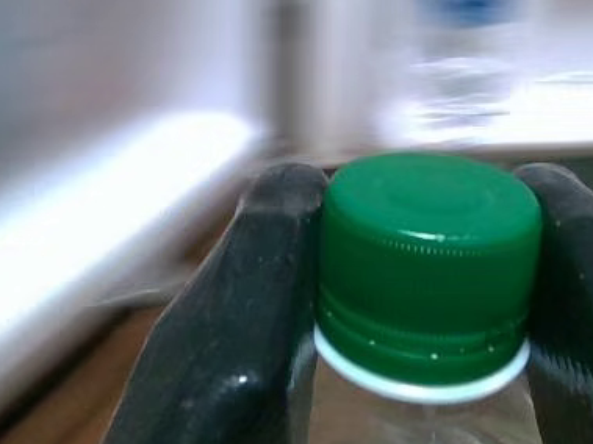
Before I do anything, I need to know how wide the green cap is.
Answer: roughly 25 mm
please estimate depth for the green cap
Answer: roughly 69 mm
